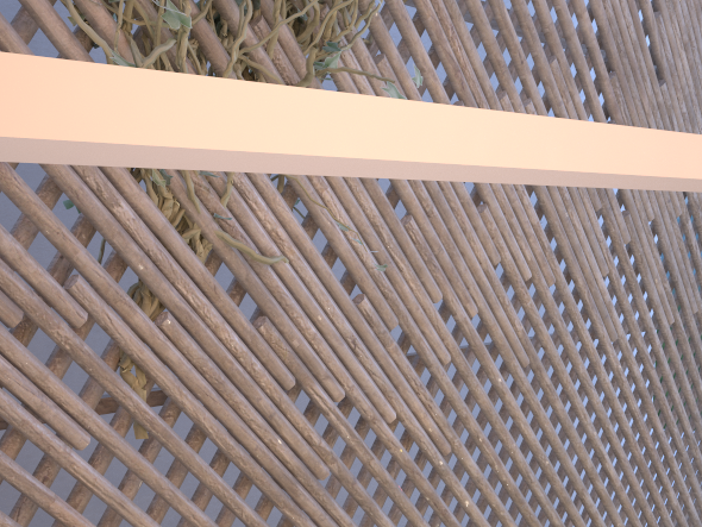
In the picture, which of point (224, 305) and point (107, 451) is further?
point (224, 305)

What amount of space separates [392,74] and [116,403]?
939mm

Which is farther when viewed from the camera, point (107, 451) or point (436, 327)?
point (436, 327)

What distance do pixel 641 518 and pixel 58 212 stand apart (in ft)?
7.21

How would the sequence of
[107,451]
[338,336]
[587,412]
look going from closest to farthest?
[107,451]
[338,336]
[587,412]

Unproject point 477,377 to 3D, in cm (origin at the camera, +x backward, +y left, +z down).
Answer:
(-274, -34, 28)

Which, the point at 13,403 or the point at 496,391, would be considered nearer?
the point at 13,403

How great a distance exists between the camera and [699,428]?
376 cm

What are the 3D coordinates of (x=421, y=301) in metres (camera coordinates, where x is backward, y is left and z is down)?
(-2.44, -0.16, 0.08)

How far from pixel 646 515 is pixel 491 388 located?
104 cm

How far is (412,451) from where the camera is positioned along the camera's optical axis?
14.2 ft

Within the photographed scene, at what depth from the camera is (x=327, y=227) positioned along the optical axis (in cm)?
221

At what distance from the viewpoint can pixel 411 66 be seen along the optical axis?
4.42 m

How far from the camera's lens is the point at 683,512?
3.84 metres

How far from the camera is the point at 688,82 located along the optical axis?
11.6 ft

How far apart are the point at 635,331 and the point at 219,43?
1801 mm

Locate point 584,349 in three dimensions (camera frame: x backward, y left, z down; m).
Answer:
(-3.08, -0.70, 0.23)

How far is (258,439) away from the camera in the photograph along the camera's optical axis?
2004 millimetres

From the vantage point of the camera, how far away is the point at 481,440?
2.61m

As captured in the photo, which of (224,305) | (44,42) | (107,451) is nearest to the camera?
(107,451)

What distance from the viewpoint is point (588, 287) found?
3081 mm

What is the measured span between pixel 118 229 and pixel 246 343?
13.5 inches

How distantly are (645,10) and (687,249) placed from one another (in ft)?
2.67
